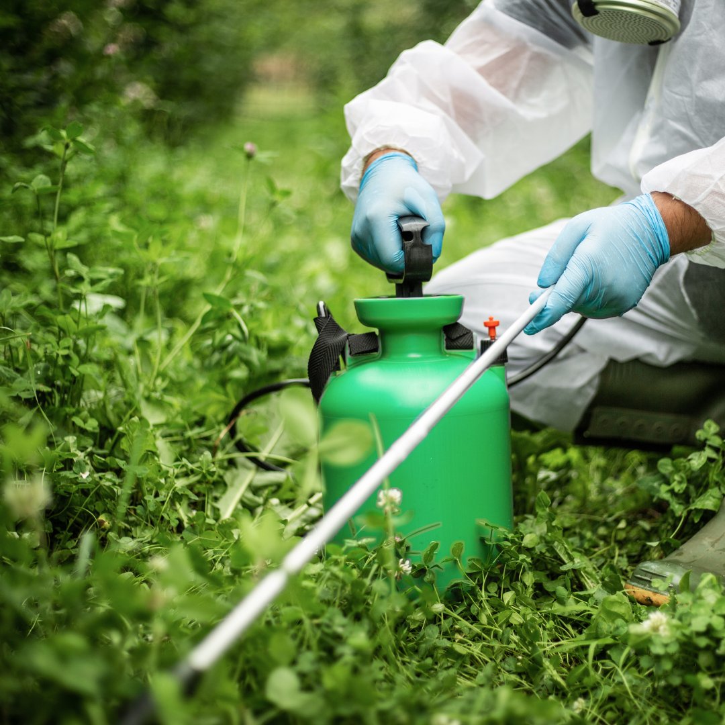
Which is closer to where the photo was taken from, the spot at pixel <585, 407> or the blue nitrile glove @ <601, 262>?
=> the blue nitrile glove @ <601, 262>
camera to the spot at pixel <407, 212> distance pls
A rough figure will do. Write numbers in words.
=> one thousand one hundred twenty-nine millimetres
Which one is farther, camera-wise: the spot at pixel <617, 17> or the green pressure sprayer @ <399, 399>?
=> the spot at pixel <617, 17>
